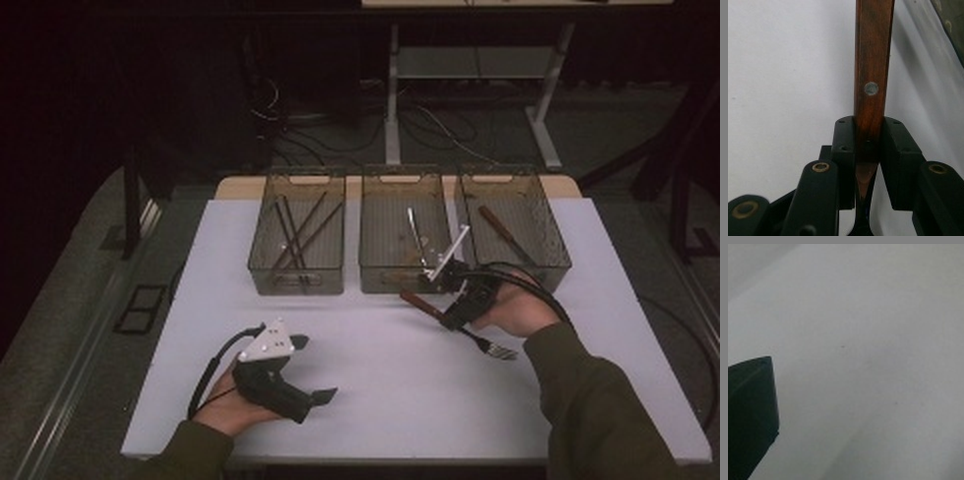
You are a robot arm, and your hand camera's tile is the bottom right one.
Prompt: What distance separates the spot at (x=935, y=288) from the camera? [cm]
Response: Roughly 18.2 cm.

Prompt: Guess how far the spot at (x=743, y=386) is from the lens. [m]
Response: Looks like 0.077 m.

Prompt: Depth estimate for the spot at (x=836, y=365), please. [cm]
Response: Maybe 15.4 cm.

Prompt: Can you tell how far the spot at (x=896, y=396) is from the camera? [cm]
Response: It's 14.3 cm away.

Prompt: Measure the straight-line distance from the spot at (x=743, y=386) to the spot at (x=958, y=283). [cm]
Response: It comes to 15.1 cm.

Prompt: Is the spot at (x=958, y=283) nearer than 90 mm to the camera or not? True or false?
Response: False

